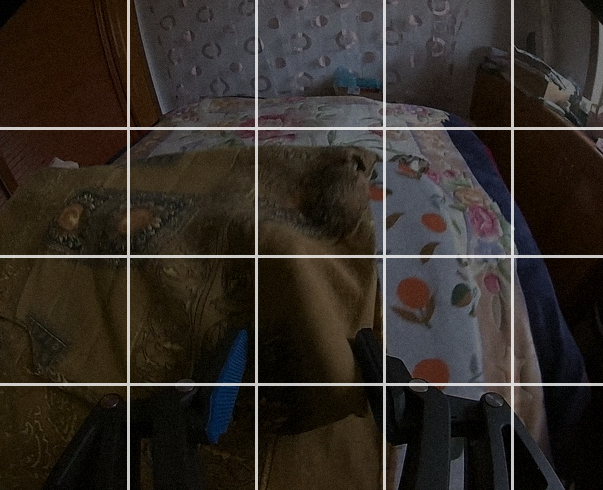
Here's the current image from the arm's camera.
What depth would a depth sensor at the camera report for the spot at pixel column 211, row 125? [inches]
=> 42.6 in
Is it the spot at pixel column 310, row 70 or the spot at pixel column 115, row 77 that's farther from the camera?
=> The spot at pixel column 310, row 70
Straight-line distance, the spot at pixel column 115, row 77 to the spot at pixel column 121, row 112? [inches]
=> 7.1 in
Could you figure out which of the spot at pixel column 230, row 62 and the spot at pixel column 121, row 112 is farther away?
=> The spot at pixel column 230, row 62
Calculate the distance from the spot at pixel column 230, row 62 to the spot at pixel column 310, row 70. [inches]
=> 22.5 in
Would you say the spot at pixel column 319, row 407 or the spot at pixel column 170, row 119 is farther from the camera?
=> The spot at pixel column 170, row 119
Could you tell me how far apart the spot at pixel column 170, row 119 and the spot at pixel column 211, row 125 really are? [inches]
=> 10.6 in
